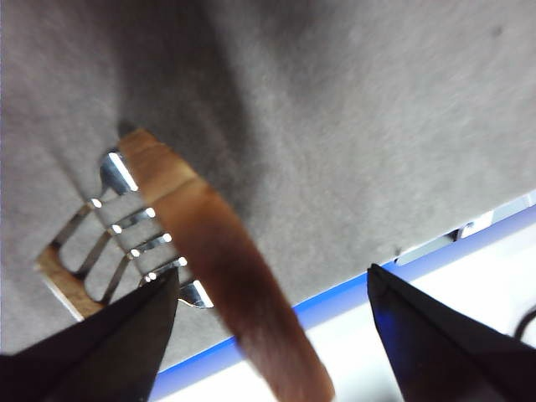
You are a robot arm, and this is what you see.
Direction check: does moving the rack at pixel (100, 252) to the bread at pixel (226, 252) mean going left or right in the image?
Answer:
Right
Seen from the camera, does the rack at pixel (100, 252) have to move closer or farther to get over to the bread at pixel (226, 252)?
Answer:
Closer
Should the gripper go down or up in the frame to narrow its gap to the bread at pixel (226, 252)?
Answer:
Up
